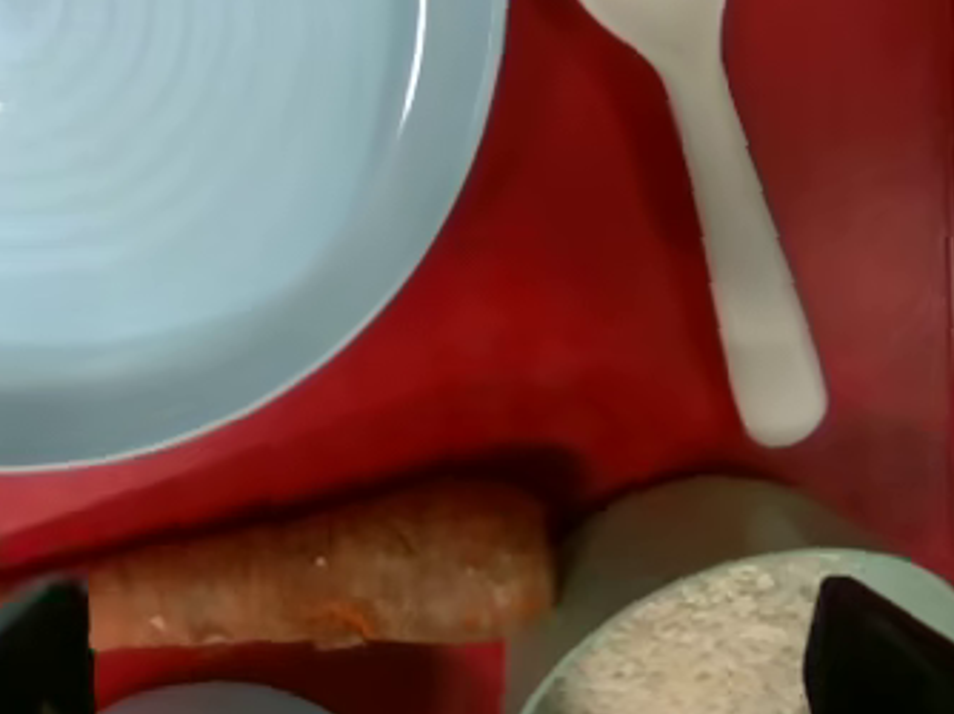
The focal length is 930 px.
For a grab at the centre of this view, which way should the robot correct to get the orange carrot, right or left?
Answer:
left
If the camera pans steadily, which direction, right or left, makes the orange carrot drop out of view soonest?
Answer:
right
